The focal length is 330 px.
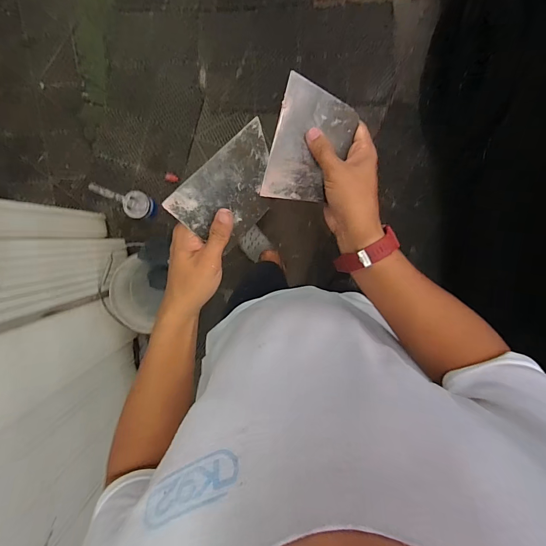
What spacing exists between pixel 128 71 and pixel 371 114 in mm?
1065

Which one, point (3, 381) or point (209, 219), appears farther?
point (3, 381)

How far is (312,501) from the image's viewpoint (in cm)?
21.5

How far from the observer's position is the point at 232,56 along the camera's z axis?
1426 mm

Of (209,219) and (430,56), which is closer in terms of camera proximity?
(209,219)

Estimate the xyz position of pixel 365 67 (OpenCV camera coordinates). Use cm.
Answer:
(38.2, -84.7, 136.0)

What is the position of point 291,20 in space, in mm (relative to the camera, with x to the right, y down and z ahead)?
(79, -1067, 1400)

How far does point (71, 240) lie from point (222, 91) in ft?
2.898

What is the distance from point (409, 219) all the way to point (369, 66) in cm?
66.4

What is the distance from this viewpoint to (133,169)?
147.8 centimetres

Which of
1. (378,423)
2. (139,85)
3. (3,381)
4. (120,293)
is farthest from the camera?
(139,85)

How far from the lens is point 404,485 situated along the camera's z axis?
216mm

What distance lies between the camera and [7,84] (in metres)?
1.447

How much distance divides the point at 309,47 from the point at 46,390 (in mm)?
1583

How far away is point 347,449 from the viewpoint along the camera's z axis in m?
0.243

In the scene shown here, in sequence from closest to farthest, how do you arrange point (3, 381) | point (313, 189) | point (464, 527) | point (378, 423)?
point (464, 527), point (378, 423), point (313, 189), point (3, 381)

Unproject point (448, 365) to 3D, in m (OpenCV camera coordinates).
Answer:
(0.199, 0.105, 0.376)

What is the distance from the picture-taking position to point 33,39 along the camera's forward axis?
1.412 metres

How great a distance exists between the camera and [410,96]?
4.805 feet

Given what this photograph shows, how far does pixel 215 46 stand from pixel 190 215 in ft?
4.642

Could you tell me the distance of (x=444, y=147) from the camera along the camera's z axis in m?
1.290

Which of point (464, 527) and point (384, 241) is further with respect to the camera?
point (384, 241)

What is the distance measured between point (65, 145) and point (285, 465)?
5.554 ft
